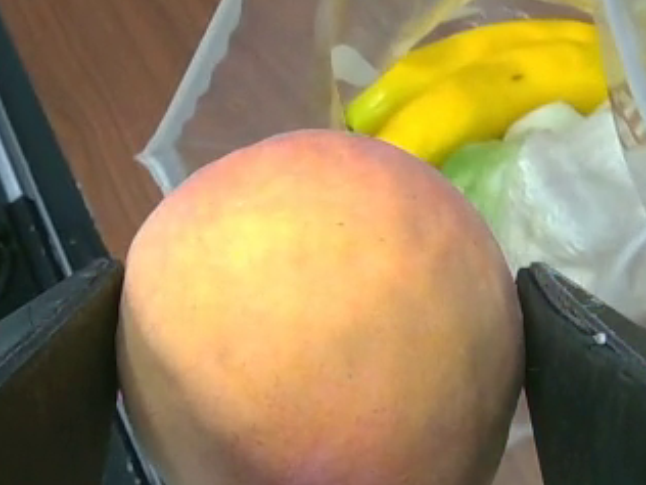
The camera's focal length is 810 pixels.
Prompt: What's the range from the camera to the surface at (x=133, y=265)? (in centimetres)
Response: 12.9 centimetres.

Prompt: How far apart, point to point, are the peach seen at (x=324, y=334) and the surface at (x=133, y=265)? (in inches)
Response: 1.4 inches.

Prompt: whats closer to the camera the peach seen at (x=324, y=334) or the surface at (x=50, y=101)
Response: The peach seen at (x=324, y=334).

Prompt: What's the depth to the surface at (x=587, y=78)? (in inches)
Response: 12.8 inches.

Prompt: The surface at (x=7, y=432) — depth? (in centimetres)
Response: 9.4 centimetres.

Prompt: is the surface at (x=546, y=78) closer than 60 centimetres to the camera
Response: Yes.

